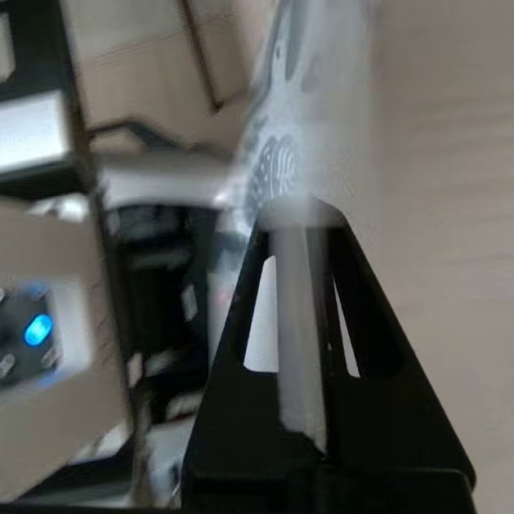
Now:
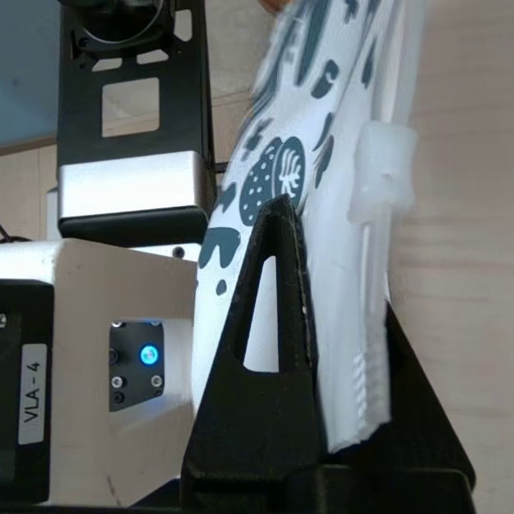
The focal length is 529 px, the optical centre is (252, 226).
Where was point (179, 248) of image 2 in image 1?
[53, 209]
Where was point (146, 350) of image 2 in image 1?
[34, 325]
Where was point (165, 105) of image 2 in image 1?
[16, 47]
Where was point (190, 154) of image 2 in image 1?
[51, 103]
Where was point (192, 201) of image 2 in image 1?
[60, 155]
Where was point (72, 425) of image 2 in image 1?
out of view
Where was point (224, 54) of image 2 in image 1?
[90, 11]
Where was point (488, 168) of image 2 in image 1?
[372, 53]
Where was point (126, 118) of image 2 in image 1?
out of view
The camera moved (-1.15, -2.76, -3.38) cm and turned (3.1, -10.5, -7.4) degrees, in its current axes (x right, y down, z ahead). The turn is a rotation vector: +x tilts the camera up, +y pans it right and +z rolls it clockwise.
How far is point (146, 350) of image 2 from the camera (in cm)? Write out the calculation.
Match in image 1: (34, 325)
Lens distortion: small
With the camera's turn undone = (34, 325) rotated by (-3.1, 10.5, 7.4) degrees = (127, 327)
Disparity in y = 327 - 350 = -23 px
Pixels from centre = 327 - 226 = 101 px
Depth = (focal length × move down - pixels from centre × move ahead) / disparity = (529 × (-2.76) - 101 × (-3.38)) / (-23) = (-1460.04 - (-341.38)) / (-23) = -1118.66 / (-23) = 48.6 cm
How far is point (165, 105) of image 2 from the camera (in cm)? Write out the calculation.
Match in image 1: (16, 47)
Lens distortion: small
With the camera's turn undone = (16, 47) rotated by (-3.1, 10.5, 7.4) degrees = (148, 67)
Disparity in y = 67 - 105 = -38 px
Pixels from centre = 67 - 226 = -159 px
Depth = (focal length × move down - pixels from centre × move ahead) / disparity = (529 × (-2.76) - (-159) × (-3.38)) / (-38) = (-1460.04 - 537.42) / (-38) = -1997.46 / (-38) = 52.6 cm
